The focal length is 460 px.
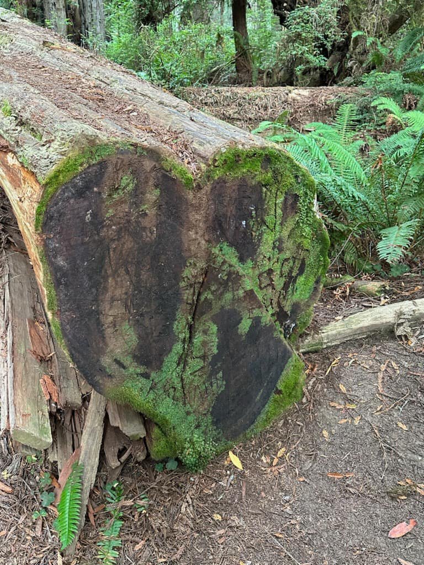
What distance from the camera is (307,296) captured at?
2.57m

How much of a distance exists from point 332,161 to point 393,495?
2689 mm

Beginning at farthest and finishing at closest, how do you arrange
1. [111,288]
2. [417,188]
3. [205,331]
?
[417,188] → [205,331] → [111,288]

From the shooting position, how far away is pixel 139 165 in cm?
173

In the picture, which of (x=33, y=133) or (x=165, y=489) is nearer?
(x=33, y=133)

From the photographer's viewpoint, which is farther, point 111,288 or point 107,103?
point 107,103

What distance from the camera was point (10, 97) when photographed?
7.64ft

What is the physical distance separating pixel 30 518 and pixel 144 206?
1.70 meters

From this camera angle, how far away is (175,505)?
225cm

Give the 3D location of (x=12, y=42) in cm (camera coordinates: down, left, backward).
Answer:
(-196, 163, -374)

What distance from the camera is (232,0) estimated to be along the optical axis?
795cm

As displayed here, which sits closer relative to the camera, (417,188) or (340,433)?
(340,433)

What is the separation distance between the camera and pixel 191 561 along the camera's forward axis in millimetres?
2045

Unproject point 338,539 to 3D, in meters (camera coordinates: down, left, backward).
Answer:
(1.14, -0.56, -2.03)

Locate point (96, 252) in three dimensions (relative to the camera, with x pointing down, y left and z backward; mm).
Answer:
(-114, 442, -1763)

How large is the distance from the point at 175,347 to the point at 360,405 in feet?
3.70

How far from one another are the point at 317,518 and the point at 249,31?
9.86 m

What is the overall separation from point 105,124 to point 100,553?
6.25 feet

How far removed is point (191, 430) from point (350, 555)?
905 mm

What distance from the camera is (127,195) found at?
1742mm

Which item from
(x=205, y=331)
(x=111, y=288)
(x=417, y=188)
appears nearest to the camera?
(x=111, y=288)

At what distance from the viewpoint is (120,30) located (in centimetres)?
1009

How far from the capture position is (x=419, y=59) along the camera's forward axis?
5961 millimetres
